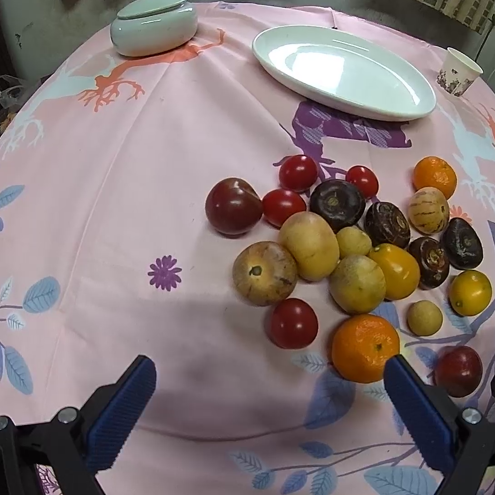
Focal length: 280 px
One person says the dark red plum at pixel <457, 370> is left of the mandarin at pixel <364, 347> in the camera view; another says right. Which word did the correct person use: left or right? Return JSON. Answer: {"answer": "right"}
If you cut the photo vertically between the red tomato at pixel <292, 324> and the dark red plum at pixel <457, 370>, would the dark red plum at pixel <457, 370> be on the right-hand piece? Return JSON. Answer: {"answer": "yes"}
